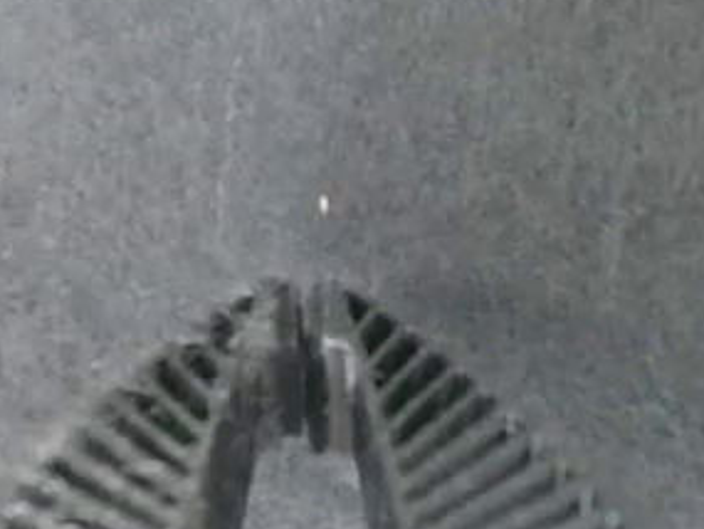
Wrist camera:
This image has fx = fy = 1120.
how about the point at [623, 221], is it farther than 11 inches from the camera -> No
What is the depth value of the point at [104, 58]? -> 13.3 centimeters
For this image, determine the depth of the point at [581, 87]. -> 12.8 centimeters
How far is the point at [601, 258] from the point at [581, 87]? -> 2.0 centimeters
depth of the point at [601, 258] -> 13.1 centimeters
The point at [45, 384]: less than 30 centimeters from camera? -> Yes
